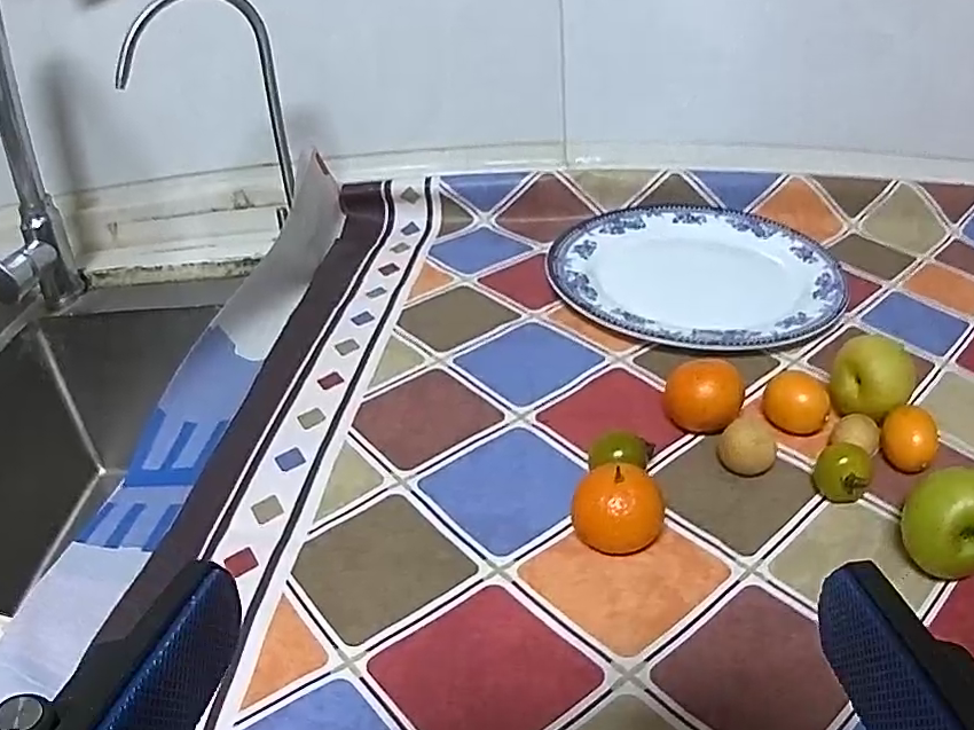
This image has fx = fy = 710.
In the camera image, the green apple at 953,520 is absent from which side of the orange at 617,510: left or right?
left
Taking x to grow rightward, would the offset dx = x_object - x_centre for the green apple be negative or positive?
positive
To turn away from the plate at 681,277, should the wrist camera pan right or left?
left
